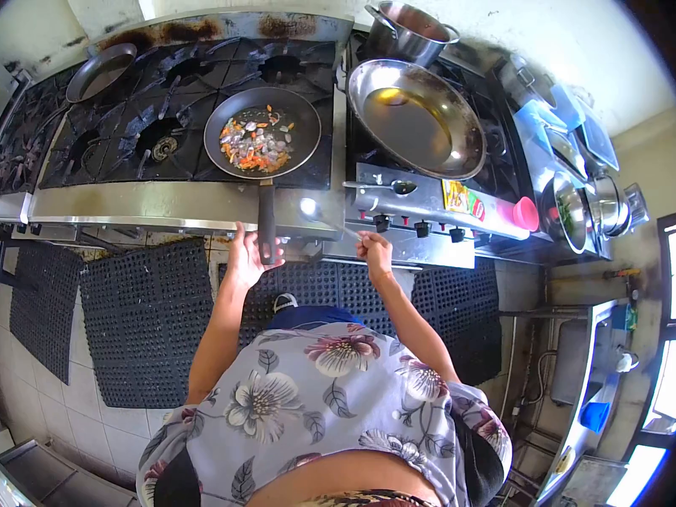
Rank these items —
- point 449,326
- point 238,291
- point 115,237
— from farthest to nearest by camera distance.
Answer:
1. point 449,326
2. point 115,237
3. point 238,291

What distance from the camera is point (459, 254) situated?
100.8 cm

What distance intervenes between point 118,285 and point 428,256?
1.593m

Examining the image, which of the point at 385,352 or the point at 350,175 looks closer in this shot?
the point at 385,352

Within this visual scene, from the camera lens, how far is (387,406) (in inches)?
7.29

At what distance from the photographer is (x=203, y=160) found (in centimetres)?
52.3

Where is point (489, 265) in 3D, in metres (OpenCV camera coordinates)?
(1.125, 0.081, 1.691)

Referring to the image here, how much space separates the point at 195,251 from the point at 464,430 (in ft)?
4.511

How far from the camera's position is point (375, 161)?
2.026ft

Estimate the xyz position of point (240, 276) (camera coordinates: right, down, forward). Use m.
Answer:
(-0.160, 0.037, 0.409)

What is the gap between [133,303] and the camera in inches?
43.07

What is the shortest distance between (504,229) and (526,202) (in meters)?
0.120

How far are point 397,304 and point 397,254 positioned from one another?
0.501 m

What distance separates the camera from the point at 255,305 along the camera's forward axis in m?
1.266

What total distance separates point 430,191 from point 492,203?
0.245 meters

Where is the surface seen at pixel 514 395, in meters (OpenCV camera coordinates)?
(1.417, 1.066, 1.456)

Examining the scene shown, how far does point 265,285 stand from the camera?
1296 millimetres

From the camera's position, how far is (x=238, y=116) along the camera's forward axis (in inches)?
21.04

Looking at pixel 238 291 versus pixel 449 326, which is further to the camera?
pixel 449 326

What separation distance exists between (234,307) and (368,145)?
478mm

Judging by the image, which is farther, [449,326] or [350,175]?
[449,326]

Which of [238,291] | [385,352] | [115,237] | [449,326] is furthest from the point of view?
[449,326]

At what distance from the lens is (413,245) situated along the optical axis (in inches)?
36.97
